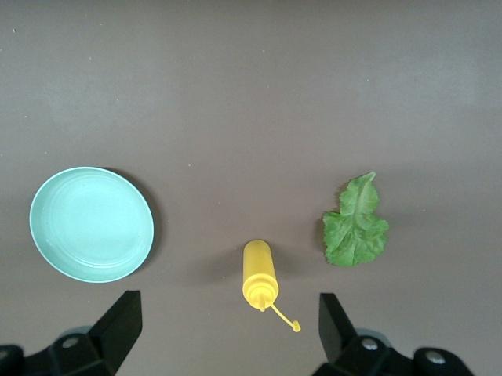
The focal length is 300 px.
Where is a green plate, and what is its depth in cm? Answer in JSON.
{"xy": [92, 223], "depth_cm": 51.0}
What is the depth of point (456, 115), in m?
0.496
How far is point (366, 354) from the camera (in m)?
0.098
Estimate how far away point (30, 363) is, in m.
0.102
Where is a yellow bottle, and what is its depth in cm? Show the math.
Location: (260, 274)
Edge pixels: (245, 297), (278, 284)
Size in pixels = sqrt((278 - 245)^2 + (297 - 284)^2) = 35 px
Actual size ≈ 4.6 cm
Depth = focal length * actual size / size in pixels = 300 * 4.6 / 35 = 39.4 cm
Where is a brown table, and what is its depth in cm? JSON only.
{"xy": [251, 94], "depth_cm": 48.0}
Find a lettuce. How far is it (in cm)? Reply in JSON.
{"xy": [355, 223], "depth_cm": 51.4}
